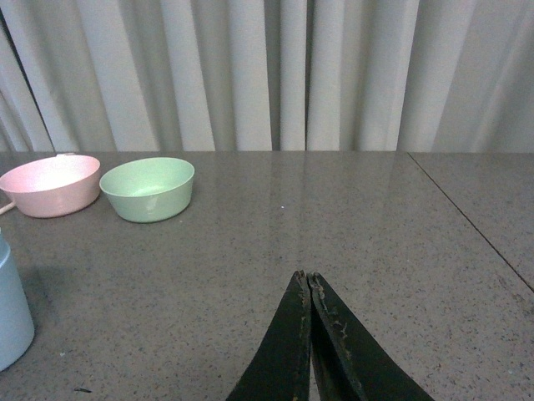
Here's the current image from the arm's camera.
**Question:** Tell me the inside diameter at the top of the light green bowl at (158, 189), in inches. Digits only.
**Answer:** 4.5

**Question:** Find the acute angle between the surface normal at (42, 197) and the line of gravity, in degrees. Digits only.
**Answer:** 77

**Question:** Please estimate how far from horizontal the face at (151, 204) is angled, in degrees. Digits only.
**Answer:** 76

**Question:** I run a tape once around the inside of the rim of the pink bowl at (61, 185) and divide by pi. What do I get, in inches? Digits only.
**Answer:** 4.4

